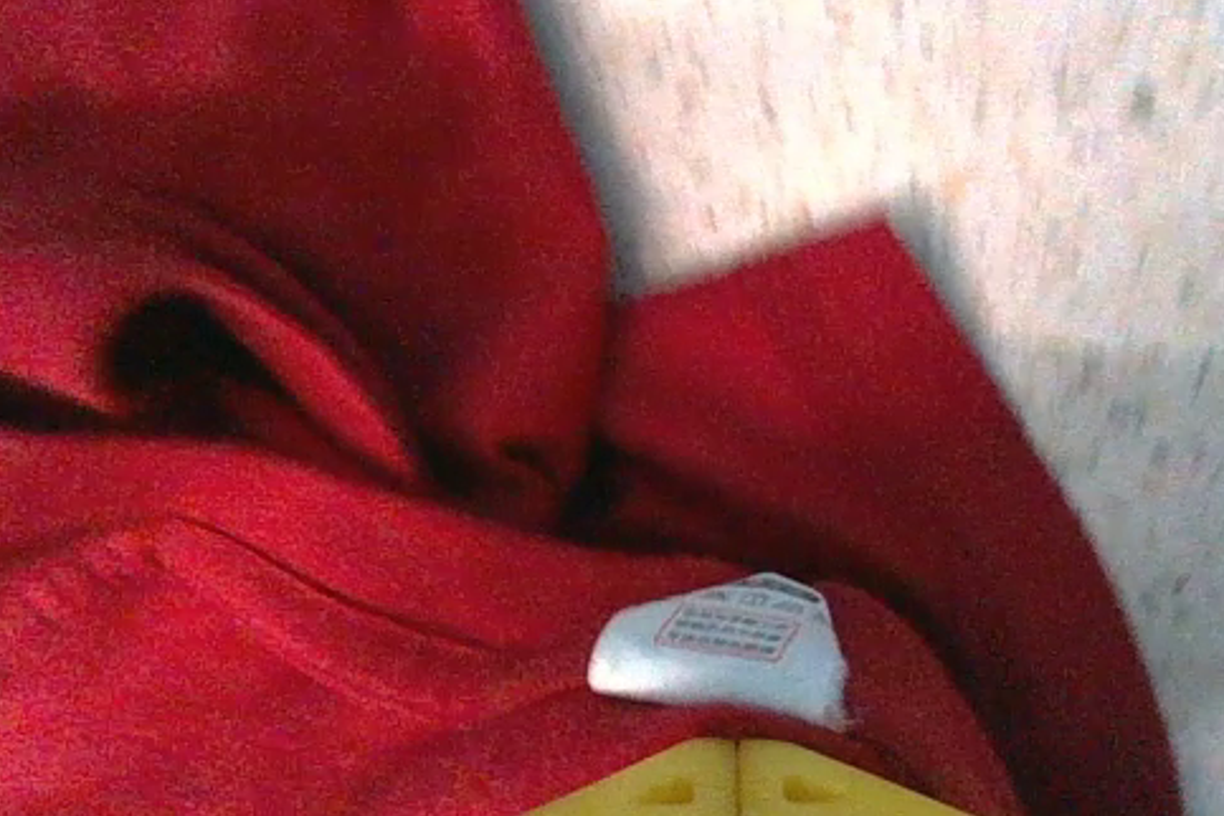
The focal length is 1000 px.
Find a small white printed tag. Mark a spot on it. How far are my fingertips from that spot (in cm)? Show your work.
Where the fingertips would meet: pixel (740, 794), depth ≈ 9.3 cm
Small white printed tag: pixel (723, 647), depth ≈ 10.7 cm
Ahead = object depth - fingertip depth = 10.7 - 9.3 = 1.4 cm
Right of the fingertips ≈ -0.2 cm
Down from the fingertips ≈ -1.1 cm
Distance = sqrt(ahead^2 + right^2 + down^2) = sqrt(1.4^2 + (-0.2)^2 + (-1.1)^2) = 1.8 cm
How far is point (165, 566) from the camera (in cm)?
13.5
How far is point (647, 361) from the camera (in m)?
0.158
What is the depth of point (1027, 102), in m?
0.140
